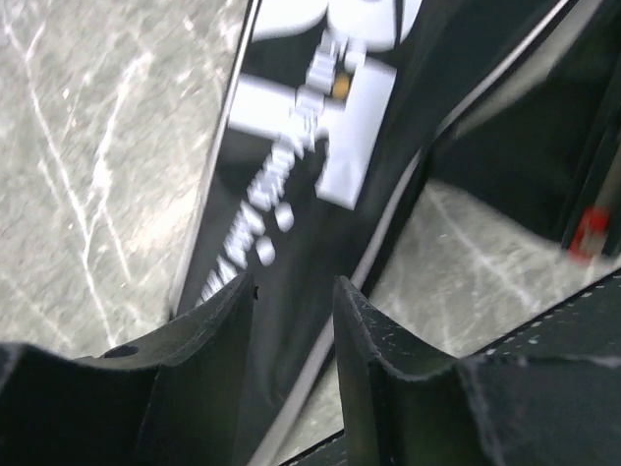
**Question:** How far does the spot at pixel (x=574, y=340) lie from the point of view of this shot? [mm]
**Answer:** Approximately 281 millimetres.

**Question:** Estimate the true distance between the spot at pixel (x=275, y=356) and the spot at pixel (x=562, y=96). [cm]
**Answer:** Somewhere around 22.9 centimetres.

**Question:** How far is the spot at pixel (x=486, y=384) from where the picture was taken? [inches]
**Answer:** 1.3 inches.

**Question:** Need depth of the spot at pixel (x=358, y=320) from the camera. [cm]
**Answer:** Its depth is about 9.6 centimetres.

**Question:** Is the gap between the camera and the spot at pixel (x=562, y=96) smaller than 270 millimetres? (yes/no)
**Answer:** Yes.

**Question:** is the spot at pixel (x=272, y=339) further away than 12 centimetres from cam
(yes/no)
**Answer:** Yes.

